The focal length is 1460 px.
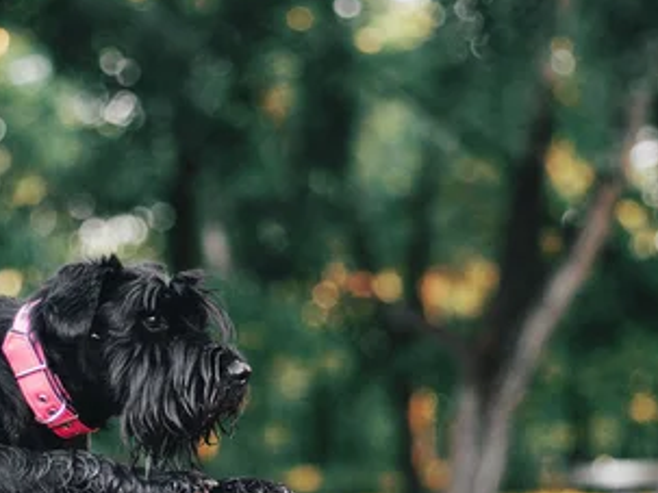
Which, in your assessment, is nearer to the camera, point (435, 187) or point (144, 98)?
point (144, 98)

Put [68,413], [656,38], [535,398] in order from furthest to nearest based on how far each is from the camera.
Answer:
[535,398]
[656,38]
[68,413]

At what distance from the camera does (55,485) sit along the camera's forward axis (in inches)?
182

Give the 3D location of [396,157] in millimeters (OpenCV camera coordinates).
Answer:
(1007, -1334, 22038)

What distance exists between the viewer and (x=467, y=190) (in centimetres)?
2347

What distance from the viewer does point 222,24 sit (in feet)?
57.8

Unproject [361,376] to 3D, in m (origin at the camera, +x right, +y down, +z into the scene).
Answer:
(0.59, 2.35, 26.41)

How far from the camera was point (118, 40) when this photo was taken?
674 inches

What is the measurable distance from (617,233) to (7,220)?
34.4 ft

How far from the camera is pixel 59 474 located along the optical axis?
4.66 meters

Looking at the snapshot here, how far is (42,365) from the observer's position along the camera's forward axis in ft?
15.7

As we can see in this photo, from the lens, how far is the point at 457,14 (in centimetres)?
1748

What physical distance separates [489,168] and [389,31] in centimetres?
267

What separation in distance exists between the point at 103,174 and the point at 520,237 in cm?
573

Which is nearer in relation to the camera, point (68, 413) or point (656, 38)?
point (68, 413)

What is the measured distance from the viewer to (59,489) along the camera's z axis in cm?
461

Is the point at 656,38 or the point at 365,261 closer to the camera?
the point at 656,38

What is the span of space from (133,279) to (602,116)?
47.2 feet

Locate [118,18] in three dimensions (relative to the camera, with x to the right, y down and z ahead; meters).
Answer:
(-2.46, -2.67, 17.07)

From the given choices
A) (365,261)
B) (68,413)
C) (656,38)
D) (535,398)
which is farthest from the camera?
(535,398)

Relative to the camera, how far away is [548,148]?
65.1 feet

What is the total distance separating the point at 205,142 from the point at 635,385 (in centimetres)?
1458

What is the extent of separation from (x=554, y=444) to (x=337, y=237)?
67.5ft
